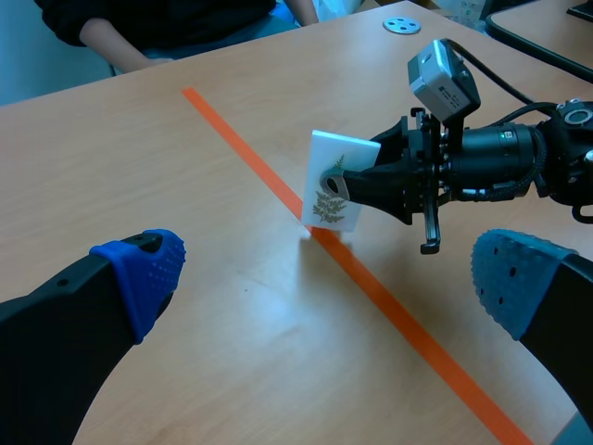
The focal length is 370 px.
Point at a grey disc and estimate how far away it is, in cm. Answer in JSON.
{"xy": [400, 25], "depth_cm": 74.3}
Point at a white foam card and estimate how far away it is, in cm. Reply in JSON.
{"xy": [332, 150], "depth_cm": 30.4}
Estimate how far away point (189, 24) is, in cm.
84.2
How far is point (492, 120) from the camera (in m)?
0.54
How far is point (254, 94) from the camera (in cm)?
55.9
